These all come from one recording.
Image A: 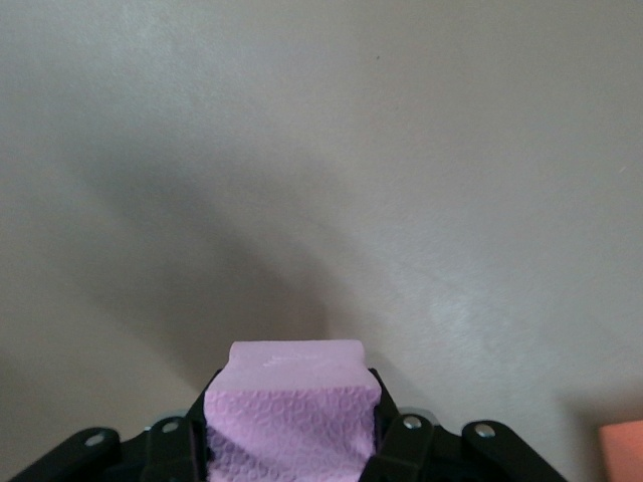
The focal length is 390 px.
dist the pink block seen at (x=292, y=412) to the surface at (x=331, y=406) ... 0.013 metres
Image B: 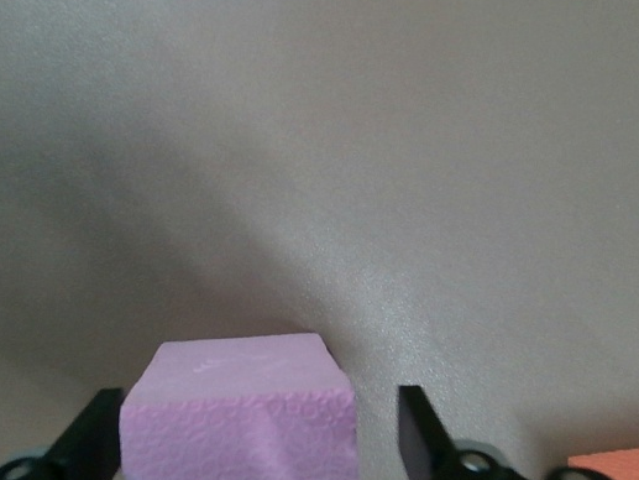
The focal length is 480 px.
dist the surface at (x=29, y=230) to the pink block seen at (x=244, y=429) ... 0.112 metres
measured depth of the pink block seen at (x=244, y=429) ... 0.118 metres
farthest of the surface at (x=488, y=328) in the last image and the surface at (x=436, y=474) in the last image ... the surface at (x=488, y=328) in the last image
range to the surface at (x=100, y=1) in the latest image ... 0.169 metres
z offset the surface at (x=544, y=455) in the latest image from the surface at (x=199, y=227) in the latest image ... 0.027 metres
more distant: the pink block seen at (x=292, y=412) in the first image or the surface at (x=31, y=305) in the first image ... the surface at (x=31, y=305) in the first image
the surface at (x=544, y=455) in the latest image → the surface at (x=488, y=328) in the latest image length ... 0.059 metres
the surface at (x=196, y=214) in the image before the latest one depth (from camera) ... 0.215 metres
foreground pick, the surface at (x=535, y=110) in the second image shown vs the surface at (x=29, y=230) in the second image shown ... the surface at (x=29, y=230) in the second image shown
